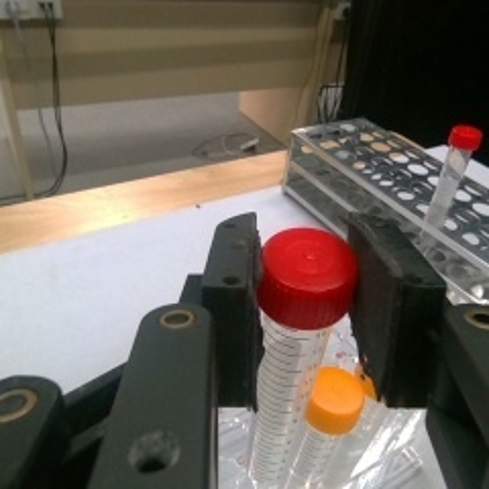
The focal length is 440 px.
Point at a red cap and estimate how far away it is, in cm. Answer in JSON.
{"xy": [306, 290], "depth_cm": 9.3}
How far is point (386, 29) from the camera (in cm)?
138.3
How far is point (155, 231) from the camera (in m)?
0.405
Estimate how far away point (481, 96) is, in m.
1.150
